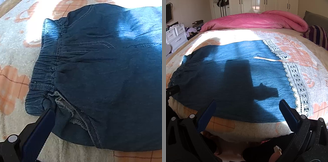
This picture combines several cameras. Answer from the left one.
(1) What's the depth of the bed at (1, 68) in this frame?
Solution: 255 millimeters.
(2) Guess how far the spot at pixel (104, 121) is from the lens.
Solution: 156 millimeters.
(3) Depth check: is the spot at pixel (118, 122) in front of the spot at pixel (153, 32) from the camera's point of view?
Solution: Yes.
